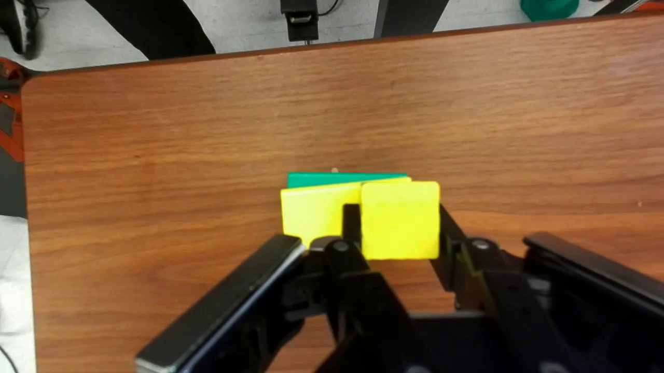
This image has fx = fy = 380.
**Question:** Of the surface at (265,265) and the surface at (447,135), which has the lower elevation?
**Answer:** The surface at (447,135)

